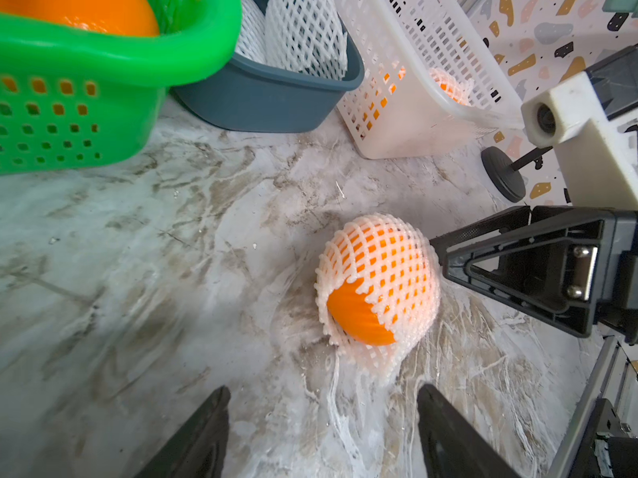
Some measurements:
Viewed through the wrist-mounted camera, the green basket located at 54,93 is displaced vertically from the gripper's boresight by 9.1 cm up.
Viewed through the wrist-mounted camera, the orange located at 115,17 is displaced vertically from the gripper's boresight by 11.8 cm up.
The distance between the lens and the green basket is 9.5 cm.
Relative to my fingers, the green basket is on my left.
